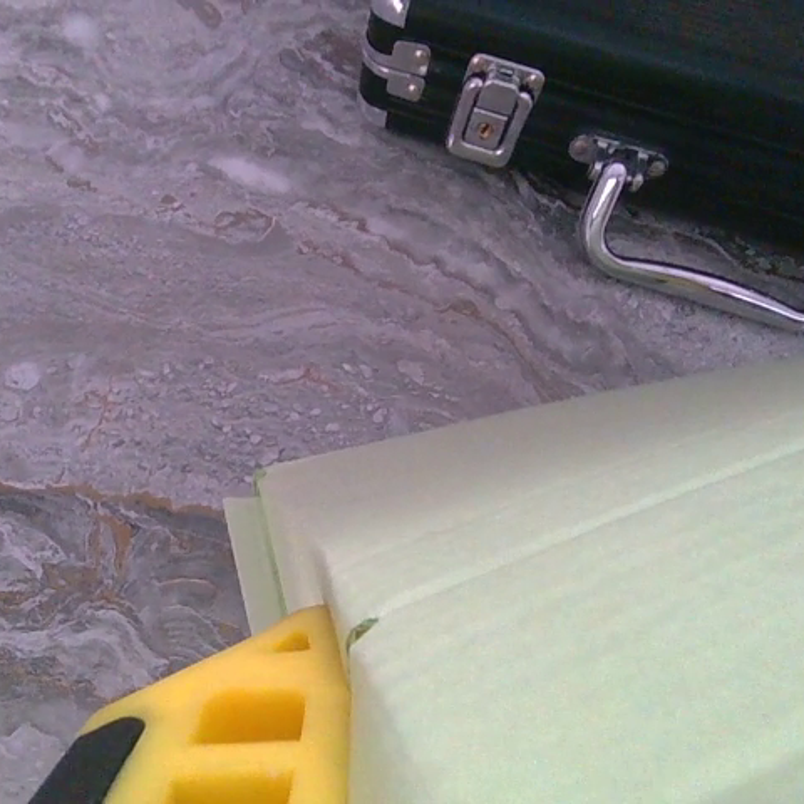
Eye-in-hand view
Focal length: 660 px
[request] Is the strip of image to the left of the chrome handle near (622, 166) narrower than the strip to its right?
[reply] no
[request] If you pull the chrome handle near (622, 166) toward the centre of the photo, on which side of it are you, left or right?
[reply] left
